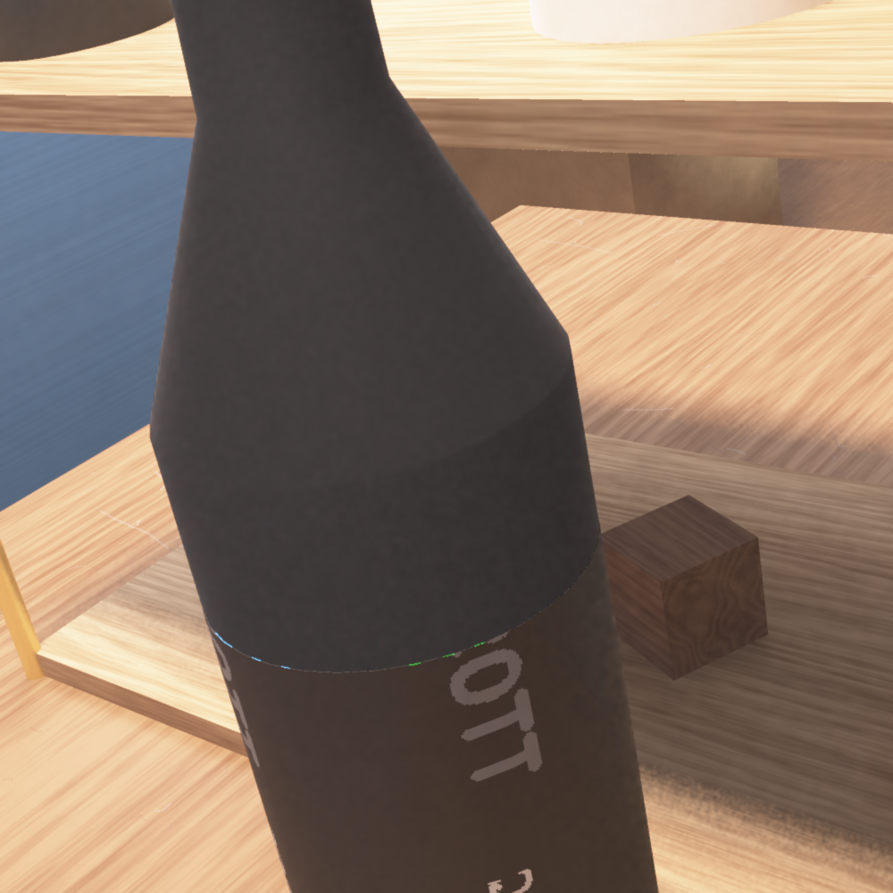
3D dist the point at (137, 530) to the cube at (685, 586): 0.277 m
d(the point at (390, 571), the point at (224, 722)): 0.261 m
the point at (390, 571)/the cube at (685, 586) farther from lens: the cube at (685, 586)
